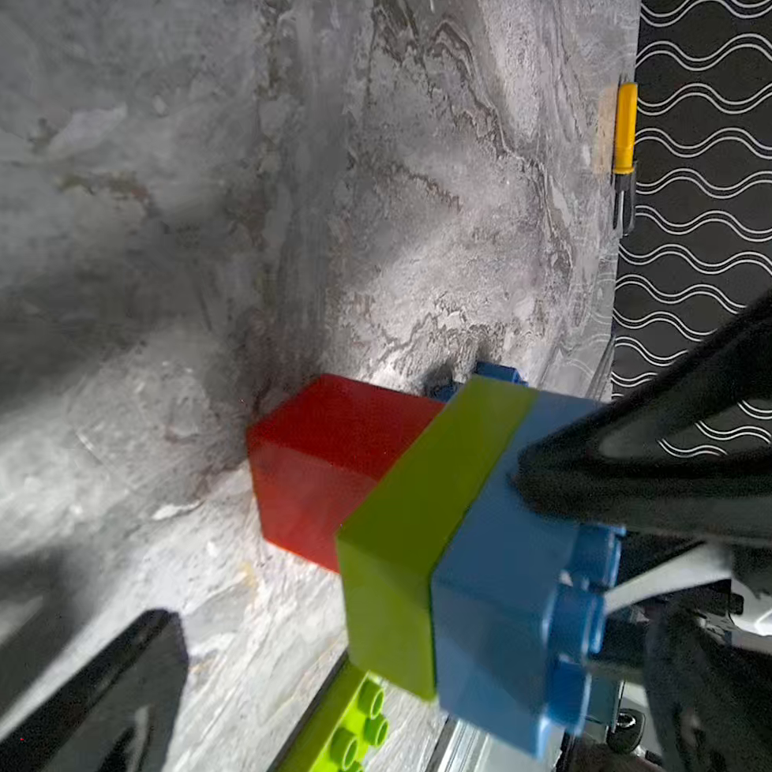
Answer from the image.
<question>Determine whether the light blue brick near (x=497, y=613) is positioned to the right of the gripper in the frame. Yes or no?</question>
<answer>Yes.</answer>
<question>by how far is the light blue brick near (x=497, y=613) above or below the gripper axis in the wrist cam image
[cm]</question>
<answer>Up by 1.1 cm.</answer>
<question>Range to the light blue brick near (x=497, y=613)? [cm]</question>
<answer>8.7 cm.</answer>
